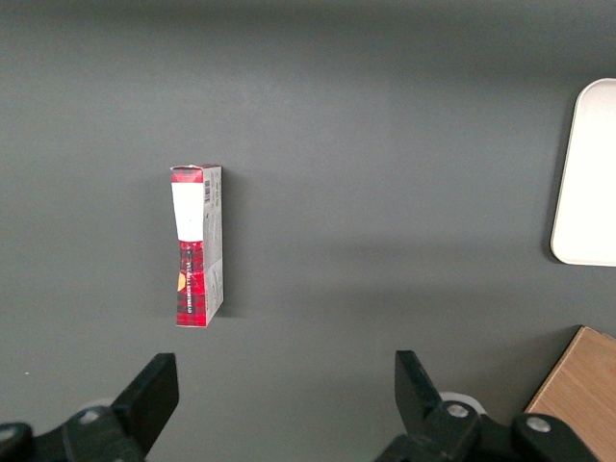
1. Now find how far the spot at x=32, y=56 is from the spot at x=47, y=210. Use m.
Looks like 0.201 metres.
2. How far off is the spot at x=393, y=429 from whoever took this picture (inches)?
I'd say 25.0 inches.
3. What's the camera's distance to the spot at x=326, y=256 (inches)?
The depth is 21.4 inches.
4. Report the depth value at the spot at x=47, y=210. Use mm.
Close to 523 millimetres.
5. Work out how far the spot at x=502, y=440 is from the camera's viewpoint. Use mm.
Estimated at 95 millimetres.
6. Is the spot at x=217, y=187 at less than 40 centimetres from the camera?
No.
